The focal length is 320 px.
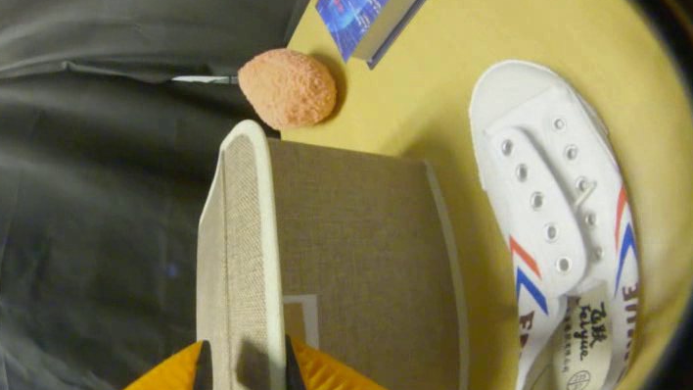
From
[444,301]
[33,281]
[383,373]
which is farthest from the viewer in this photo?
[33,281]

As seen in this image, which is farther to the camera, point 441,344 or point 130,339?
point 130,339

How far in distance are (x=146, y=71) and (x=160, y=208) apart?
0.397 metres

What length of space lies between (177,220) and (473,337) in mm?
568

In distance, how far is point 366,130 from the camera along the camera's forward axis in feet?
1.120

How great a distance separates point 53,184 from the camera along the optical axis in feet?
1.490

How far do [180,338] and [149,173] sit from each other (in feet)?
1.288

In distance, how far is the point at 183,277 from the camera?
53.2 centimetres

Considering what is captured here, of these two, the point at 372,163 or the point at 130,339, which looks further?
the point at 130,339

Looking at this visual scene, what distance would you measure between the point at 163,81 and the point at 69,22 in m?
0.322

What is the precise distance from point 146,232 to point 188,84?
409mm

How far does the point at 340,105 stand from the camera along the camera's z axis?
1.288 ft

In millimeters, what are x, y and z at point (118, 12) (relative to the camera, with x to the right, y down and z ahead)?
(-463, -512, 486)

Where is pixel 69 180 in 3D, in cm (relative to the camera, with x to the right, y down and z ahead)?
(-54.8, -4.6, 47.2)

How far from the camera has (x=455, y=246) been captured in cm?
20.9

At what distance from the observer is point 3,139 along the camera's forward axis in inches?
16.21

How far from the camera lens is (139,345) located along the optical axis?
0.437 m

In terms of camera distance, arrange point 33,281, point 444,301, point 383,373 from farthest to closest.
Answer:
point 33,281
point 444,301
point 383,373

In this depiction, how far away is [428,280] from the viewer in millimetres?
181

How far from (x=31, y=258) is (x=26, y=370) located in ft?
0.911

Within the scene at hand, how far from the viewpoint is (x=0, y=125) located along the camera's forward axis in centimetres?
41.3

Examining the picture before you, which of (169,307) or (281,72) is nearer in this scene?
(281,72)

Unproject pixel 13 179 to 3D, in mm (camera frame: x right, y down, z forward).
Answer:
(-693, -59, 408)
